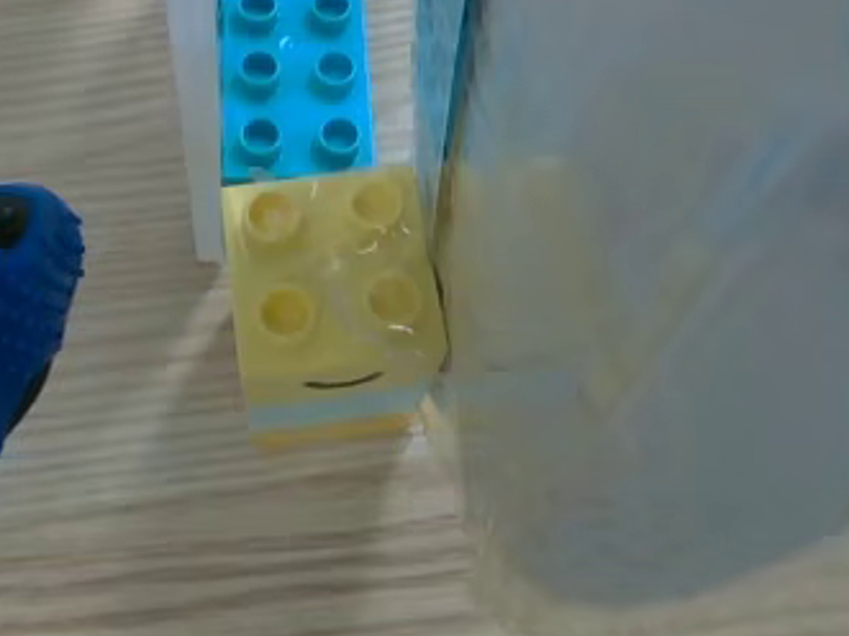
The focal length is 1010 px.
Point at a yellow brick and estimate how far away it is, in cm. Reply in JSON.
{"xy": [339, 326], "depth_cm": 15.5}
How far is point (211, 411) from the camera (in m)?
0.207
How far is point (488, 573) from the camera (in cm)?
19.7
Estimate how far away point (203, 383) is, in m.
0.209
